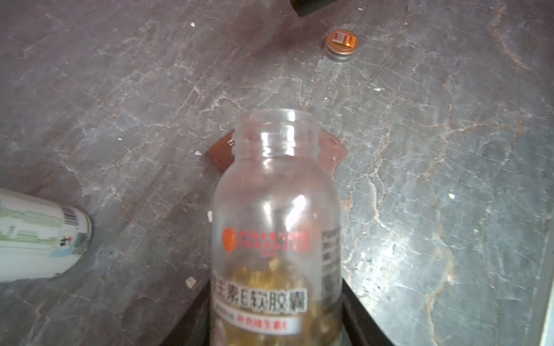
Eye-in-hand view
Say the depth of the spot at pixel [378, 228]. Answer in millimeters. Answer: Approx. 166 millimeters
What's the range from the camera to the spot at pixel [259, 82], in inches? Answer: Approx. 8.8 inches
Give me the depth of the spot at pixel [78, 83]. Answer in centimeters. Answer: Approx. 21.8 centimeters
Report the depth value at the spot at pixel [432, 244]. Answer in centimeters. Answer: Approx. 16.2 centimeters
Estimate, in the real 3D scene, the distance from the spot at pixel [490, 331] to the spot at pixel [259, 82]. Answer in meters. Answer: Approx. 0.280 meters
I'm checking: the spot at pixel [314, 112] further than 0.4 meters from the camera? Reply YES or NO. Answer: NO
